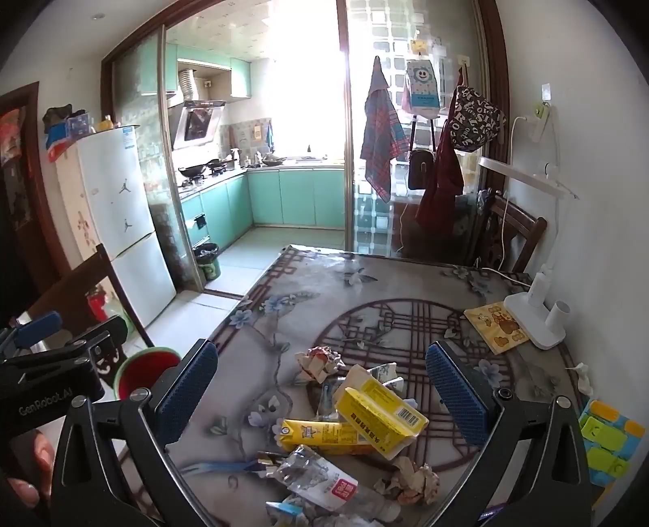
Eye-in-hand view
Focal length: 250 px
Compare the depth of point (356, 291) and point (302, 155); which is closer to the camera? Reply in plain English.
Point (356, 291) is closer.
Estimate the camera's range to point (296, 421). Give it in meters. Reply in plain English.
Approximately 0.30 m.
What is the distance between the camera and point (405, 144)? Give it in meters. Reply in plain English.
Its depth is about 1.01 m.
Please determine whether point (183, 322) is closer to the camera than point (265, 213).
yep
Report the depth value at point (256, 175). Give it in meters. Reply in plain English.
Maybe 2.78 m.
